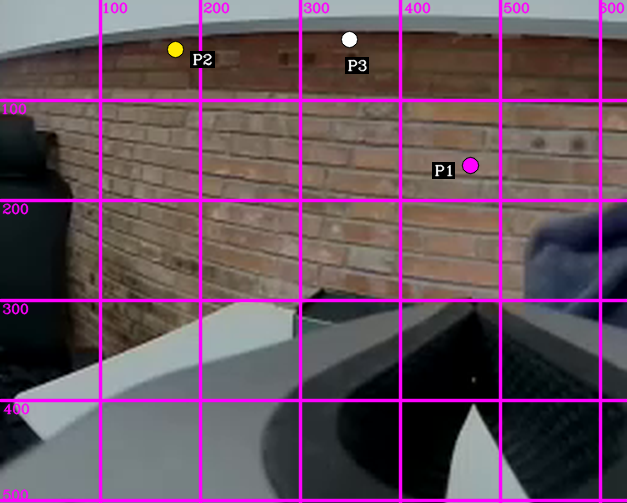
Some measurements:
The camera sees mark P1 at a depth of 719mm.
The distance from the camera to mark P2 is 1105mm.
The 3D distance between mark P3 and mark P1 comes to 433mm.
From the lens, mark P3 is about 801mm away.
